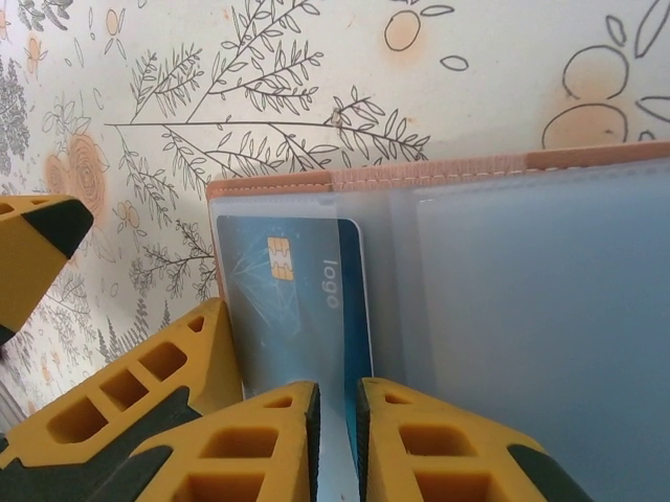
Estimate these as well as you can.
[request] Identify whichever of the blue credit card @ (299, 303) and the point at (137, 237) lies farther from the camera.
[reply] point at (137, 237)
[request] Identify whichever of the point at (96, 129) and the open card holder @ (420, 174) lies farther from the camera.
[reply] point at (96, 129)
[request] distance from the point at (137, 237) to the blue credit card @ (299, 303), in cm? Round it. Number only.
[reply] 11
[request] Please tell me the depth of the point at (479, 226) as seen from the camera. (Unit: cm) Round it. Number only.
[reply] 8
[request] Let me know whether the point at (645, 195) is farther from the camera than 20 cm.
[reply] No
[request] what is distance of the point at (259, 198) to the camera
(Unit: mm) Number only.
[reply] 108
